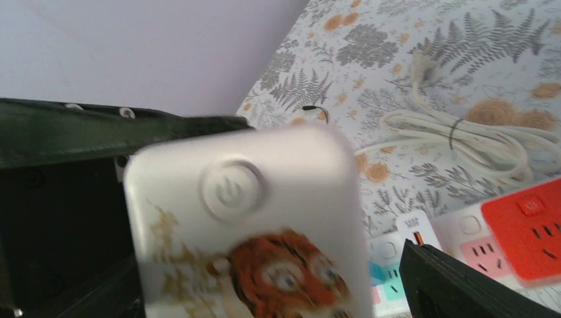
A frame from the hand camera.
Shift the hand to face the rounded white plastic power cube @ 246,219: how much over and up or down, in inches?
0.4 inches to the left and 1.3 inches up in the tool frame.
